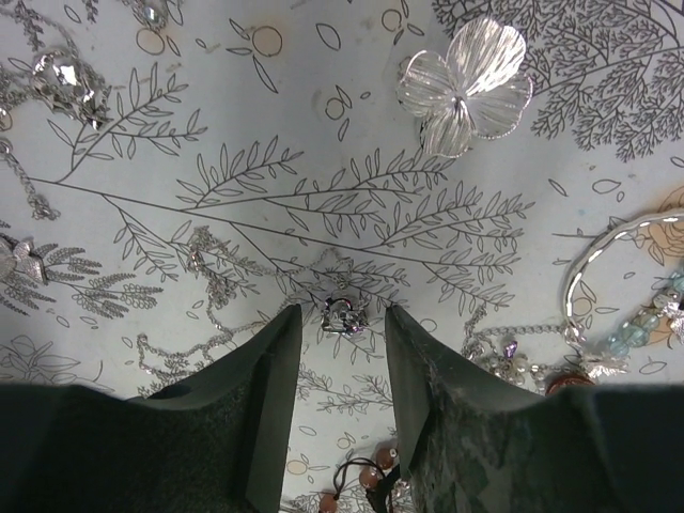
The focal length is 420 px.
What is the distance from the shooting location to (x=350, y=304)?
5.97 inches

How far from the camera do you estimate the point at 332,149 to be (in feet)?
0.427

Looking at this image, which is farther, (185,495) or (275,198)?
(275,198)

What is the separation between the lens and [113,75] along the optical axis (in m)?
0.123

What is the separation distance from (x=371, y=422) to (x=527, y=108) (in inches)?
5.14

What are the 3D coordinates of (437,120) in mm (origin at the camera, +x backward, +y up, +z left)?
(-126, 43, -28)

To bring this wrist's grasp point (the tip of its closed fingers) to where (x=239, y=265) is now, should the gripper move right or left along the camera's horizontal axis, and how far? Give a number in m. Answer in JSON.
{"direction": "left", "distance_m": 0.036}

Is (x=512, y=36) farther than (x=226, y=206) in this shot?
No

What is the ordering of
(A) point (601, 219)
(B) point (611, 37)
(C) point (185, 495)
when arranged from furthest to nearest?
1. (A) point (601, 219)
2. (B) point (611, 37)
3. (C) point (185, 495)

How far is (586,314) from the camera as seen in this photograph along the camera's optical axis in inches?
5.95

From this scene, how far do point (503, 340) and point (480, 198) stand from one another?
0.185ft

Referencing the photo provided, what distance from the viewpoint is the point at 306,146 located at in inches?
5.12

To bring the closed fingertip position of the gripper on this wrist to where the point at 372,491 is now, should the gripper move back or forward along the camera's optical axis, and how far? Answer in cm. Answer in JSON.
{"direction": "forward", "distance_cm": 3.2}

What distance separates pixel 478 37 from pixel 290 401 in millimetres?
117

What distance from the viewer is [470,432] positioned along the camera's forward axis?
5.2cm

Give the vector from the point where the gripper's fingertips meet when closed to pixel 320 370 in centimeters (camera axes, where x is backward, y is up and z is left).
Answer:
(-1.4, -2.4, 0.9)

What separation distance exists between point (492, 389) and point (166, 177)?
11.5cm

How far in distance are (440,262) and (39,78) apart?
0.451 feet

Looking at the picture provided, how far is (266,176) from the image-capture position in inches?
5.28

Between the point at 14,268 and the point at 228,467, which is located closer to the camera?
the point at 228,467

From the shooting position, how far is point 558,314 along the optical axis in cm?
15.1

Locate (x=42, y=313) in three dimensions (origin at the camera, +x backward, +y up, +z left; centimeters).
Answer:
(-15.6, -2.0, 11.5)

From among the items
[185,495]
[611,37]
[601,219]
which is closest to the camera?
[185,495]

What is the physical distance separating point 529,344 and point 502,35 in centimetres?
10.6

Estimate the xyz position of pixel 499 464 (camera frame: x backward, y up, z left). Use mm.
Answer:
(-50, -24, -18)

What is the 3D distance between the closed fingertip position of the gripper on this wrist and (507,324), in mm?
60

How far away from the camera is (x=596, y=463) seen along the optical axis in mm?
31
